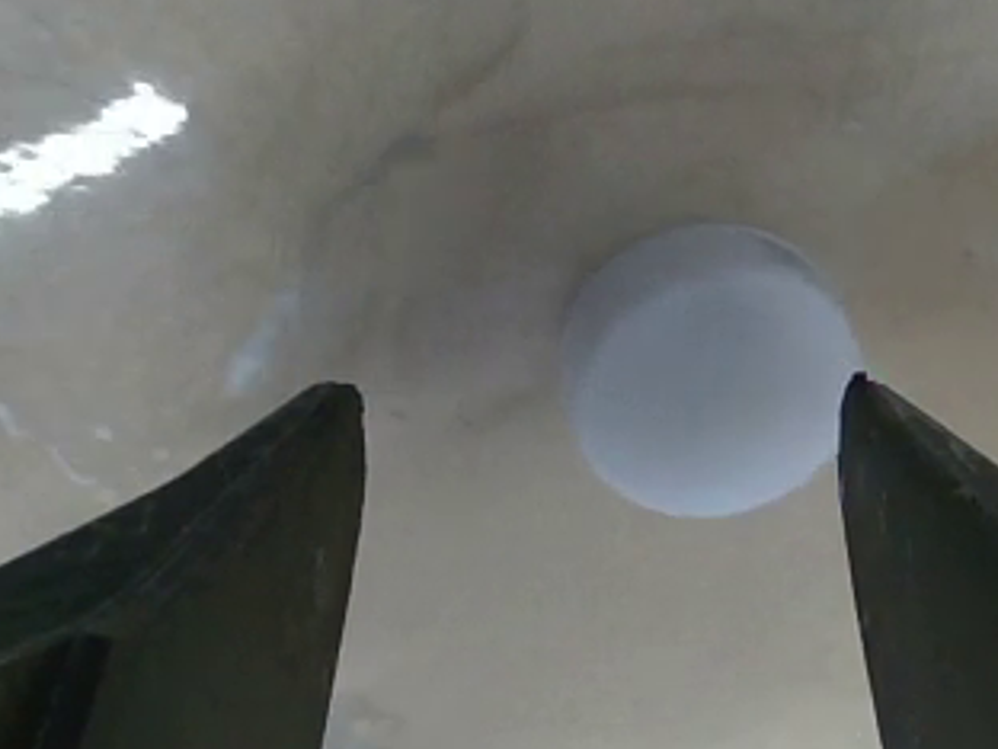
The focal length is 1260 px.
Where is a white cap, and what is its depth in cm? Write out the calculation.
Pixel: (705, 347)
Endpoints: (576, 437), (839, 305)
Size in the image = √((839 − 576)² + (437 − 305)²) = 294 px
Actual size ≈ 3.9 cm
Distance from the camera = focal length × actual size ÷ size in the image = 1260 × 3.9 ÷ 294 = 16.7 cm
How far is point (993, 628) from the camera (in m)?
0.088
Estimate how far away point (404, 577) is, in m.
0.186
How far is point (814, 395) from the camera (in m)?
0.171
